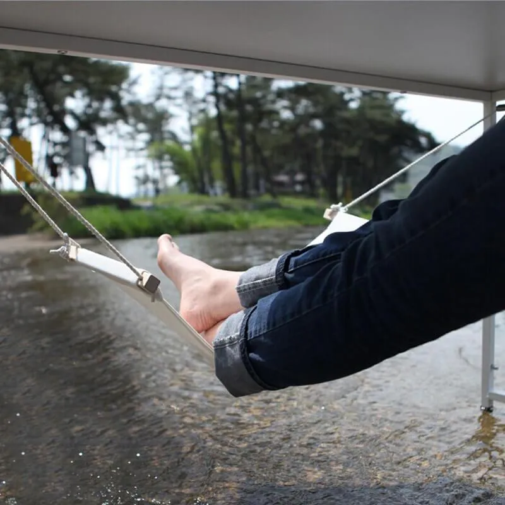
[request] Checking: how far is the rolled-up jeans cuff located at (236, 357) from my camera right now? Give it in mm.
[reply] 1975 mm
